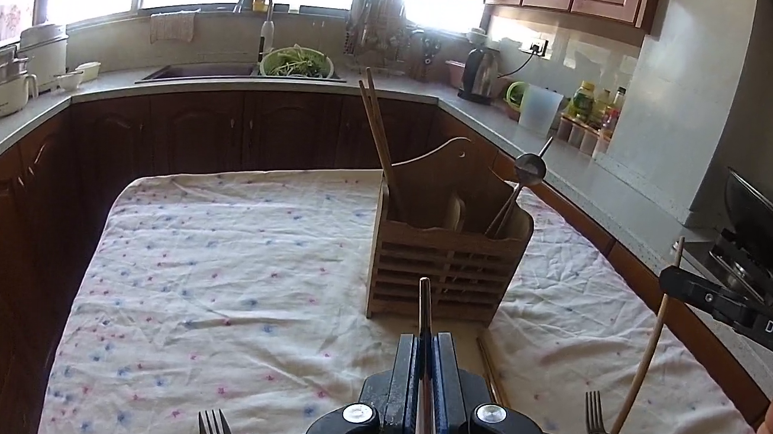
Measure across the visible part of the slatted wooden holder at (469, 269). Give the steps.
True size: about 19.0 cm
Edge pixels: (442, 317), (465, 138)
Size in the image = sqrt((465 - 442)^2 + (317 - 138)^2) = 180 px
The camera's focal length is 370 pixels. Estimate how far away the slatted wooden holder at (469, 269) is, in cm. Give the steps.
Distance from the camera = focal length * true size / size in the image = 370 * 19.0 / 180 = 39.1 cm
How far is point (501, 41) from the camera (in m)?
1.800
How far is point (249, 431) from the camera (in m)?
0.240
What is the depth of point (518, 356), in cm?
37.9
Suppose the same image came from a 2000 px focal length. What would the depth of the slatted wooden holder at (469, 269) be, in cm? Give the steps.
Distance from the camera = focal length * true size / size in the image = 2000 * 19.0 / 180 = 211.1 cm
